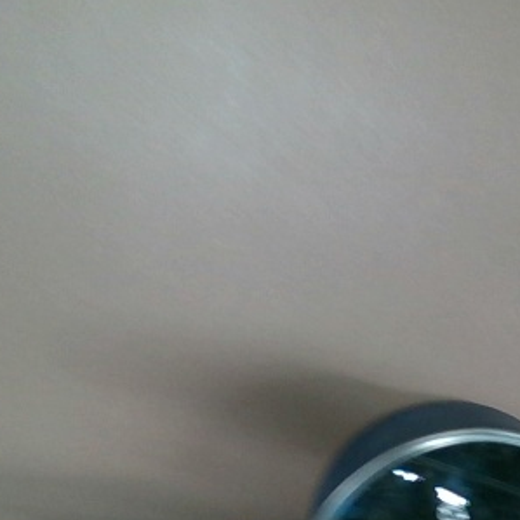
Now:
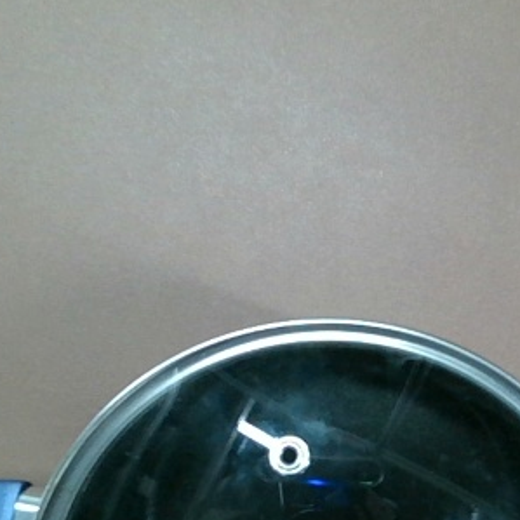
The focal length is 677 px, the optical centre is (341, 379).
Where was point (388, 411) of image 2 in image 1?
[504, 475]
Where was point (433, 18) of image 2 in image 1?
[492, 179]
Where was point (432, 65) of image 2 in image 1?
[492, 211]
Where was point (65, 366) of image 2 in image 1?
[255, 435]
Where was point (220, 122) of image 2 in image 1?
[350, 263]
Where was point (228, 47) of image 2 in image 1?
[352, 212]
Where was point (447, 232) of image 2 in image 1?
[508, 323]
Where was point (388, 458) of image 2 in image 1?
[506, 501]
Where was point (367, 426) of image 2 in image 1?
[493, 484]
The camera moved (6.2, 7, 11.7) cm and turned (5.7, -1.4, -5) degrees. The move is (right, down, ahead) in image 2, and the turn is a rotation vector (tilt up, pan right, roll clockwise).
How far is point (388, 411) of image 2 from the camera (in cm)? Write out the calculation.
Same point in image 1: (504, 475)
Lens distortion: small
Corrected for the turn = (504, 475) rotated by (-5.7, 1.4, 5) degrees = (513, 561)
Parallax in y = 561 - 411 = 150 px
Pixels from centre = 561 - 379 = 182 px
Depth = (focal length · move down - pixels from centre · move ahead) / parallax = (677 · 7 - 182 · 11.7) / 150 = (4739 - 2129.4) / 150 = 2609.6 / 150 = 17.4 cm
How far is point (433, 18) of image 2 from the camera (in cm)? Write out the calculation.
Same point in image 1: (492, 179)
Lens distortion: small
Corrected for the turn = (492, 179) rotated by (-5.7, 1.4, 5) degrees = (519, 264)
Parallax in y = 264 - 18 = 246 px
Pixels from centre = 264 - 379 = -115 px
Depth = (focal length · move down - pixels from centre · move ahead) / parallax = (677 · 7 - (-115) · 11.7) / 246 = (4739 - (-1345.5)) / 246 = 6084.5 / 246 = 24.7 cm
